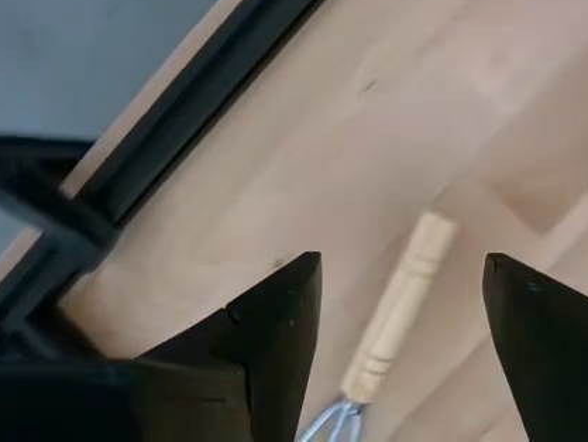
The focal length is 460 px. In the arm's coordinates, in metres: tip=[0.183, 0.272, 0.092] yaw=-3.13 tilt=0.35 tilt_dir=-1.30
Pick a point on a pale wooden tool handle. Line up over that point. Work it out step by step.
Pale wooden tool handle: at (435, 230)
Going straight down, the gripper lands at: (402, 231)
Gap right in the picture ≈ 0.014 m
Gap up in the picture ≈ 0.001 m
Picture right, in the arm's axes = (cos(yaw), sin(yaw)) = (cos(-3.13), sin(-3.13)) = (-1.000, -0.012)
Picture up, in the arm's axes = (-sin(yaw), cos(yaw)) = (0.012, -1.000)
Move = gap right · picture right + gap up · picture up = 0.014 · (-1.000, -0.012) + 0.001 · (0.012, -1.000) = (-0.014, -0.001) m
Target = tip + move = (0.183, 0.272) + (-0.014, -0.001) = (0.169, 0.271) m
Distance to move = √((-0.014)² + (-0.001)²) = 0.014 m
Lined up before moving (within 0.02 m)? 0.014 < 0.02, so yes
